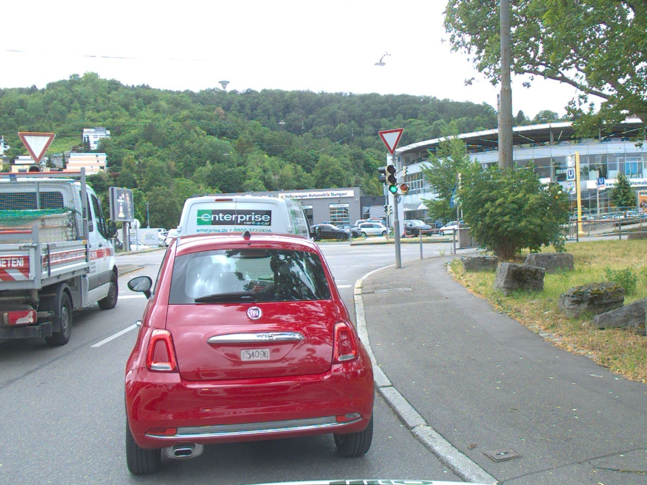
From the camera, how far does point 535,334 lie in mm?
8349

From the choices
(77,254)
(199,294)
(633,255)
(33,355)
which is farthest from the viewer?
(633,255)

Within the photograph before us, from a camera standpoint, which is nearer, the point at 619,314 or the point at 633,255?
the point at 619,314

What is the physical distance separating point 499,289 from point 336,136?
26547 mm

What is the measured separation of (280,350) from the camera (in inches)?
159

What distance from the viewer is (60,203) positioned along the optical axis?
1012 centimetres

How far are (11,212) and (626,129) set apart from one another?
26.8ft

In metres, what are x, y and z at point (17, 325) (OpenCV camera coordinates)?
(-3.54, 0.92, 7.71)

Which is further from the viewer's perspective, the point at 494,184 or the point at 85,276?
the point at 494,184

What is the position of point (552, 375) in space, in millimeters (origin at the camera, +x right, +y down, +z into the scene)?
(2175, 1204, 6133)

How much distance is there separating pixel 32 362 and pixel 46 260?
1.17 meters

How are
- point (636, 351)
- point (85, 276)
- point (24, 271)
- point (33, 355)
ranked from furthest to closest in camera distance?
1. point (85, 276)
2. point (33, 355)
3. point (24, 271)
4. point (636, 351)

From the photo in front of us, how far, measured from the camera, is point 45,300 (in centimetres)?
840

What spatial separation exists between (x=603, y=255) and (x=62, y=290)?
15247 mm

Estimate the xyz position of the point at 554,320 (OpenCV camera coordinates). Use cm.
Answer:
(312, 101, 873)

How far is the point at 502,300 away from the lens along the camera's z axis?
1063 cm

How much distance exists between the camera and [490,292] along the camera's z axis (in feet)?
37.9

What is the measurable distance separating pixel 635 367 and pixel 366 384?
3.41 m

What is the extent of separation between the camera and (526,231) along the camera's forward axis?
17.4m

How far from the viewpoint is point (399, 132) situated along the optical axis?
64.2ft

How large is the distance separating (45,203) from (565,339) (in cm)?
767

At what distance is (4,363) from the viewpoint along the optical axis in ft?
25.5

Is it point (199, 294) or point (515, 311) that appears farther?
point (515, 311)
